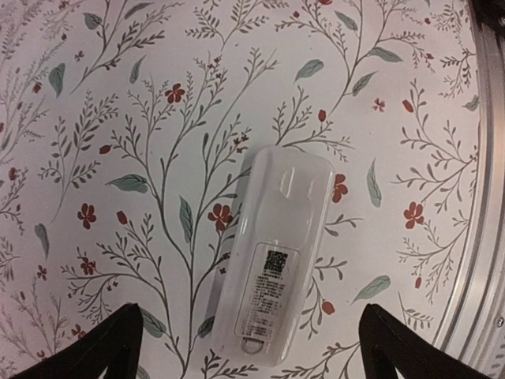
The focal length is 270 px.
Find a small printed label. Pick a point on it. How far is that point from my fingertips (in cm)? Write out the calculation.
Where the fingertips would meet: pixel (251, 324), depth ≈ 9.3 cm
Small printed label: pixel (265, 300), depth ≈ 13.5 cm
Forward = object depth - fingertip depth = 13.5 - 9.3 = 4.2 cm
Right of the fingertips ≈ 0.8 cm
Down from the fingertips ≈ 0.9 cm
Total distance = sqrt(forward^2 + right^2 + down^2) = sqrt(4.2^2 + 0.8^2 + 0.9^2) = 4.4 cm
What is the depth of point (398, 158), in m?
0.166
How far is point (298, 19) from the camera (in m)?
0.177
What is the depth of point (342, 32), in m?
0.176
